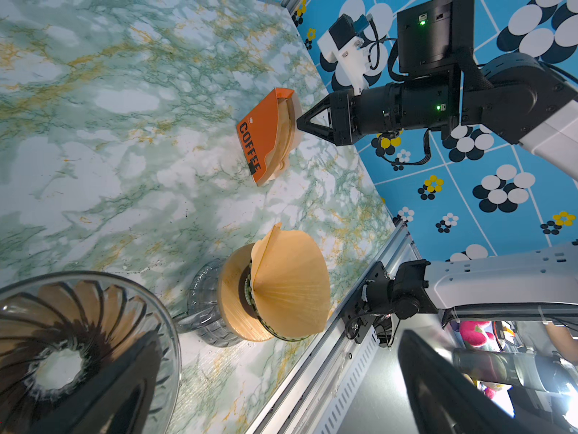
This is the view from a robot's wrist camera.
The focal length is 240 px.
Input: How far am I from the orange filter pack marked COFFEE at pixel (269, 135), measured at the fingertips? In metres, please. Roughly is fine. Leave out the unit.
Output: 0.35
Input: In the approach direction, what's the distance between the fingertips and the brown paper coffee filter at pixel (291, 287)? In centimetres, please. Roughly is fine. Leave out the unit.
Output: 13
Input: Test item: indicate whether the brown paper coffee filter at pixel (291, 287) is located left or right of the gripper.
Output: right
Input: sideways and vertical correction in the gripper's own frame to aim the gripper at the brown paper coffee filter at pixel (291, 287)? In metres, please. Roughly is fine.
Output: 0.02 right; 0.10 down
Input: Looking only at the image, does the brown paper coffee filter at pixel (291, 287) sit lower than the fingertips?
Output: no
